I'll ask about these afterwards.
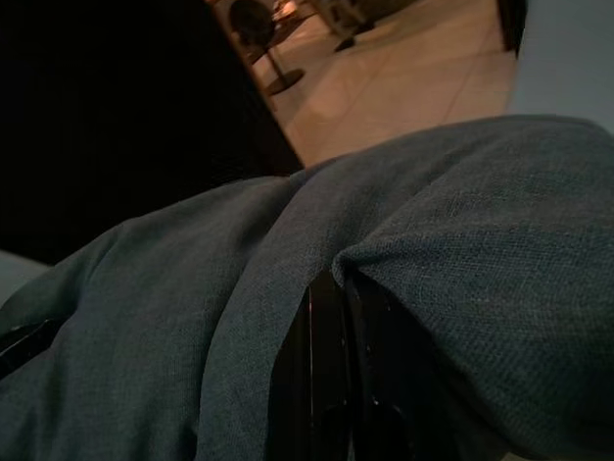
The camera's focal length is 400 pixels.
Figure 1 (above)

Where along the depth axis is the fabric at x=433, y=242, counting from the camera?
9.2 centimeters.

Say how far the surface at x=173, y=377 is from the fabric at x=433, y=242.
8.3 centimeters.

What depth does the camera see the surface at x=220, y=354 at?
10.9 centimeters.

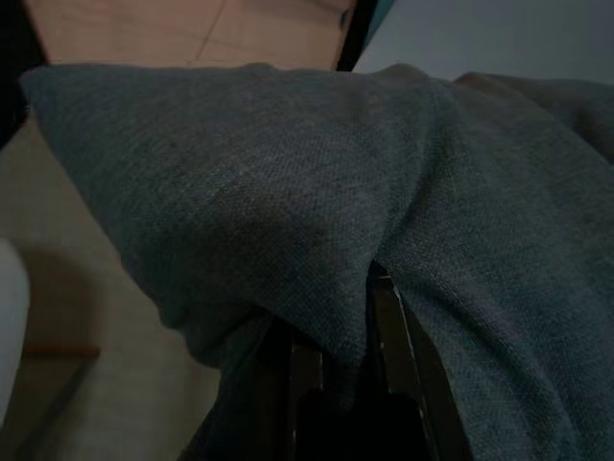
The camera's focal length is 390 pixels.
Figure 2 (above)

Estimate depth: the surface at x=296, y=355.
7.2 centimeters.

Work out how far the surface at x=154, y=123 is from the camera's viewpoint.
9.9 centimeters.

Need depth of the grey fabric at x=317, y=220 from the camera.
7.6 centimeters.

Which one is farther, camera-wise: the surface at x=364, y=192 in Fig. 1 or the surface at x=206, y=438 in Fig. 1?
The surface at x=364, y=192 in Fig. 1.

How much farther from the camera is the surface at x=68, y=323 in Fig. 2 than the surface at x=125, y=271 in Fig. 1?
61.7 centimeters.

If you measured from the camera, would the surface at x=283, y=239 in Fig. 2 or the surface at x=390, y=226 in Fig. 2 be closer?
The surface at x=283, y=239 in Fig. 2.

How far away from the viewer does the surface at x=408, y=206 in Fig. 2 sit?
10.4 centimeters.

